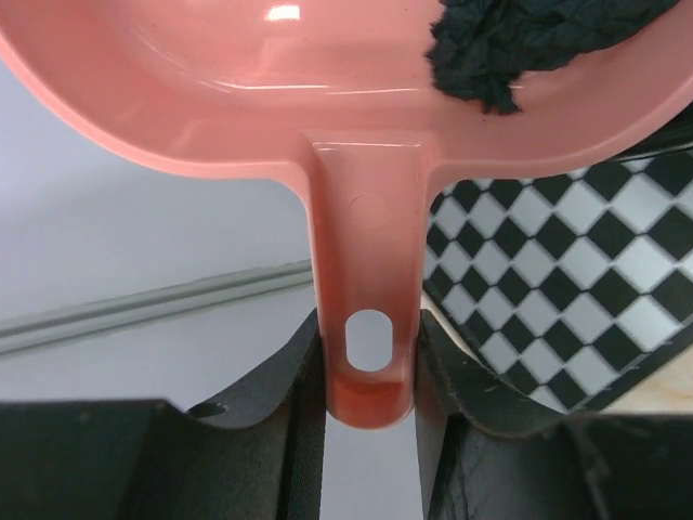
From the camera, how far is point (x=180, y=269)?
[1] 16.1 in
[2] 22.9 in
2
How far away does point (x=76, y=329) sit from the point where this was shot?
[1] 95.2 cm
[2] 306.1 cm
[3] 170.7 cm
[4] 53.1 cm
4
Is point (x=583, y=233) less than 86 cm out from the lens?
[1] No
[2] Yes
2
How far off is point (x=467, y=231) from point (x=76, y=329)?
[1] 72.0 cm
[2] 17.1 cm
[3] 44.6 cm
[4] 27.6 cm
3
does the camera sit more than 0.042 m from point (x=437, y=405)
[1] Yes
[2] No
1
